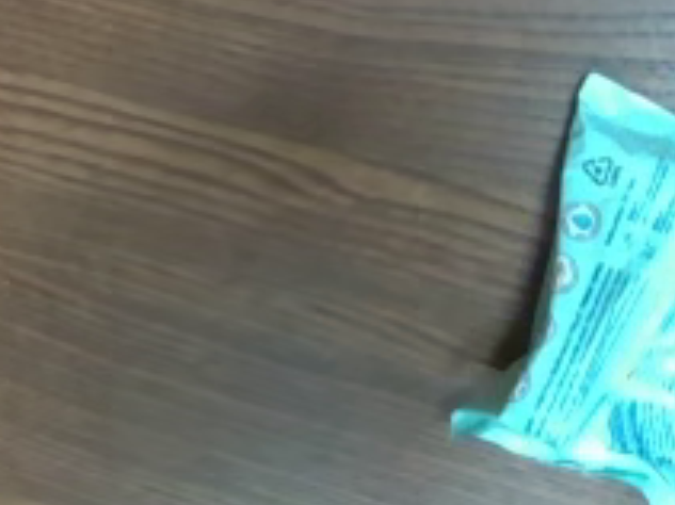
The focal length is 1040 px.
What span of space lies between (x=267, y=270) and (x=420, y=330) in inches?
2.35

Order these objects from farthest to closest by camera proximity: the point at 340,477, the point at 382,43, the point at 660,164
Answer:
the point at 340,477 > the point at 382,43 > the point at 660,164

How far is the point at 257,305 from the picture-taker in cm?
38.2

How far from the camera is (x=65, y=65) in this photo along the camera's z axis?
38.2 centimetres

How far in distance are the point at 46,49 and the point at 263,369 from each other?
0.470 feet

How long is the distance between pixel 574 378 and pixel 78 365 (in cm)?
18.6

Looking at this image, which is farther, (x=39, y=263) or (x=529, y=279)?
(x=39, y=263)

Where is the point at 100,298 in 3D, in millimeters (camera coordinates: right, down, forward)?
(-90, 17, 392)

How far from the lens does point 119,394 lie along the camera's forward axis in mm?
396

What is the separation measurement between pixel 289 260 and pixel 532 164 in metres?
0.093

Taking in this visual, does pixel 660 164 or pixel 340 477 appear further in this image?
pixel 340 477

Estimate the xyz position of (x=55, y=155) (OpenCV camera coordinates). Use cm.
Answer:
(-10.6, -3.7, 38.7)

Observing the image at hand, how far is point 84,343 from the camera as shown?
0.396m

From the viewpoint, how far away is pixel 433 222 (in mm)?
367

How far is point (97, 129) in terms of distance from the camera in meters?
0.383

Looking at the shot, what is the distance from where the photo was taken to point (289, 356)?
1.255 ft

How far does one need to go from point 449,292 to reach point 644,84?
9.7cm

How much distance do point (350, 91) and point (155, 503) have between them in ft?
0.570

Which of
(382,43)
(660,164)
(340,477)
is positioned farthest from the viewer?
(340,477)

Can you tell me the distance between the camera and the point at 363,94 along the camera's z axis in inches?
14.36

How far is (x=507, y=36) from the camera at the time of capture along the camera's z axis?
0.354 m

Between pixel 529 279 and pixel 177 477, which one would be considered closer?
pixel 529 279

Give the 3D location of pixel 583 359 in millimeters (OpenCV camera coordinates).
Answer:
(78, 34, 332)
